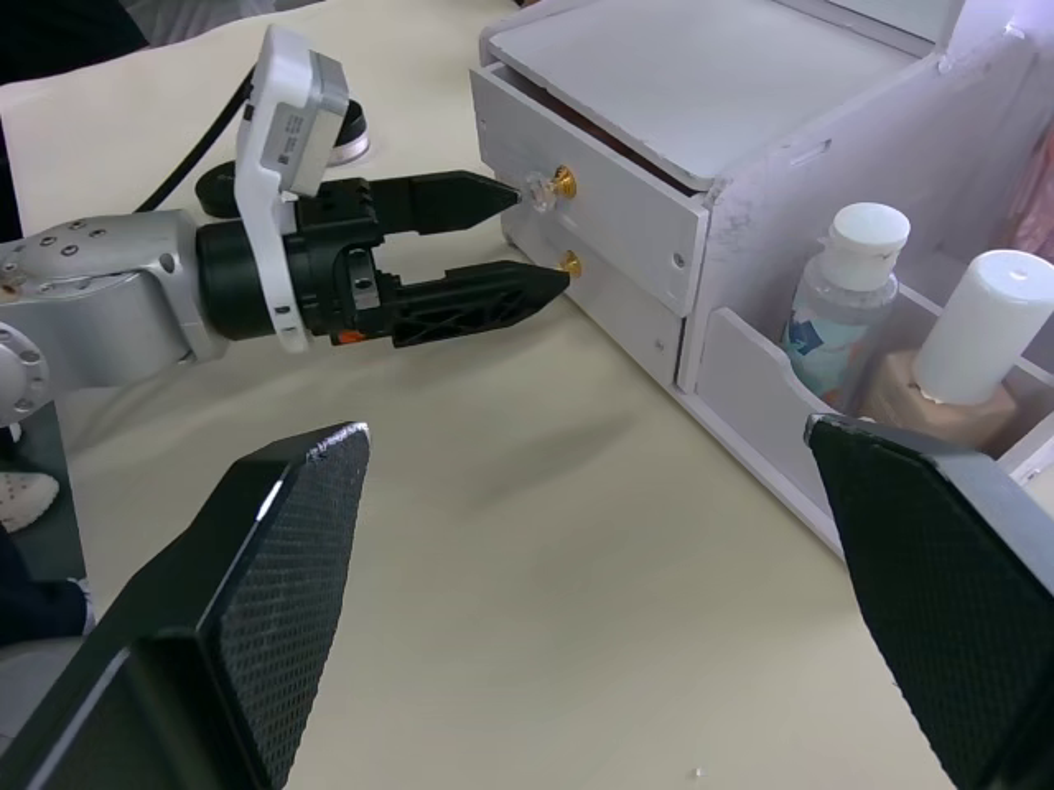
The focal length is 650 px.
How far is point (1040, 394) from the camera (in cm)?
19.9
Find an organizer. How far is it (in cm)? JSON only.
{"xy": [715, 127], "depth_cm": 23.4}
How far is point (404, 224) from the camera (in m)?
0.317
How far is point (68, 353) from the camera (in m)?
0.234
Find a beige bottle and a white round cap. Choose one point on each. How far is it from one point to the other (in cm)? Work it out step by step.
Beige bottle: at (942, 390), depth ≈ 20.2 cm
White round cap: at (868, 231), depth ≈ 20.6 cm
Gap in the image plane ≈ 5.6 cm
Depth gap = 20.6 − 20.2 = 0.4 cm
Total distance = √(gap in the image plane² + depth gap²) = √(5.6² + 0.4²) = 5.6 cm
